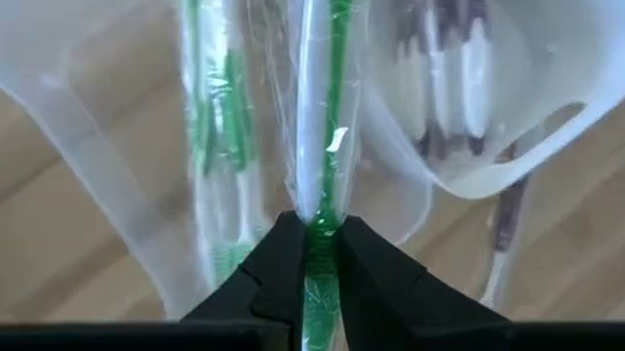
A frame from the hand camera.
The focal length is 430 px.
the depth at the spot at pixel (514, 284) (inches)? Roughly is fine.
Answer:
About 12 inches.
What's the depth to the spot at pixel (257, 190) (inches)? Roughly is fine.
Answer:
Maybe 9 inches.
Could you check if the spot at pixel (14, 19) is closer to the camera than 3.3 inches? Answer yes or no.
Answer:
no
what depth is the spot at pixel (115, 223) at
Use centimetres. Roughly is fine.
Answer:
That's 25 centimetres.
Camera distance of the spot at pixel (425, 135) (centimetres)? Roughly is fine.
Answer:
Roughly 25 centimetres.
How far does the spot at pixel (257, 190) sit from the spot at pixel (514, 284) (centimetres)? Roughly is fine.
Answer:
~20 centimetres
